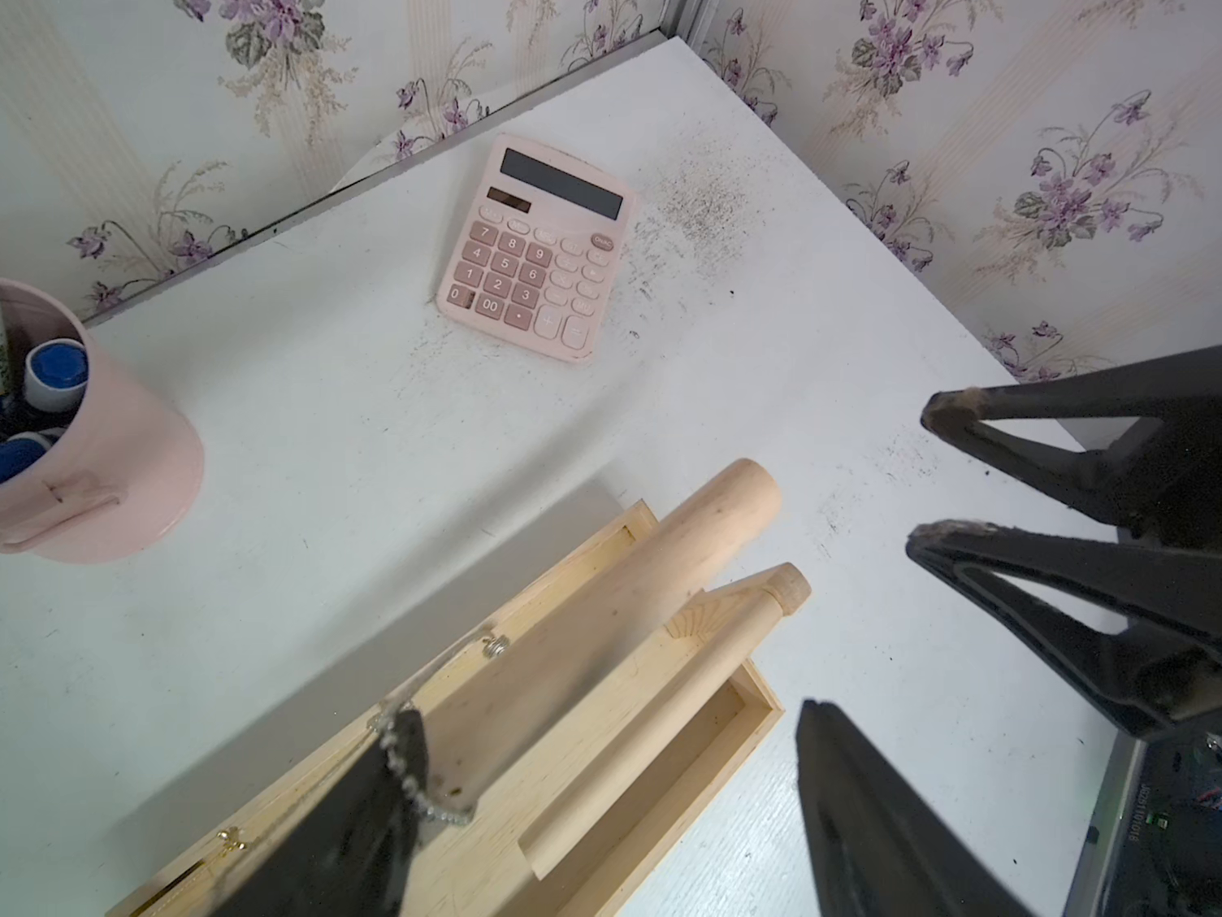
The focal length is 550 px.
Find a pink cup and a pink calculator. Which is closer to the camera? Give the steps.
Pink cup: pixel (109, 492), depth ≈ 24.3 cm
Pink calculator: pixel (537, 258), depth ≈ 41.5 cm
Comparison: 24.3 < 41.5
Closer: pink cup
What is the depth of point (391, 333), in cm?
38.6
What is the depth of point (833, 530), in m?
0.432
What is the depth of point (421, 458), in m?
0.362
